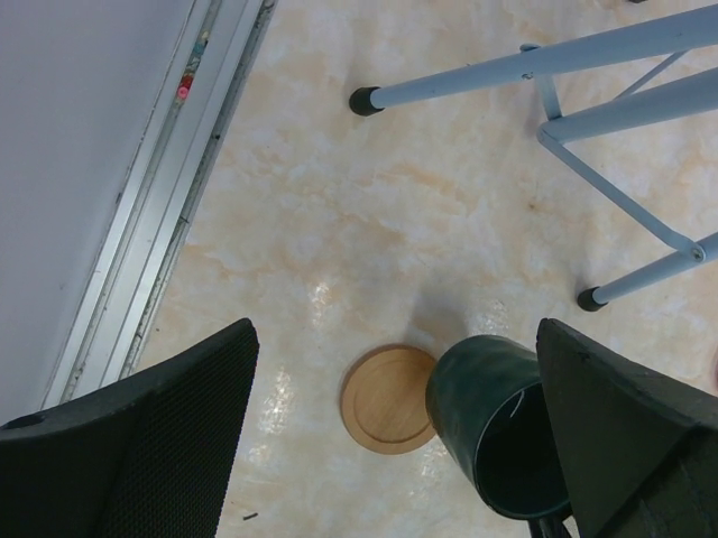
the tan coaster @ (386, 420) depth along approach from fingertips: 0.076 m
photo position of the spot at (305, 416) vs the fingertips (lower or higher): lower
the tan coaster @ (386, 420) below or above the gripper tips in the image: below
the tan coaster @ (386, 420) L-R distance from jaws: 0.008 m to the left
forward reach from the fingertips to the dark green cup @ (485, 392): 0.041 m
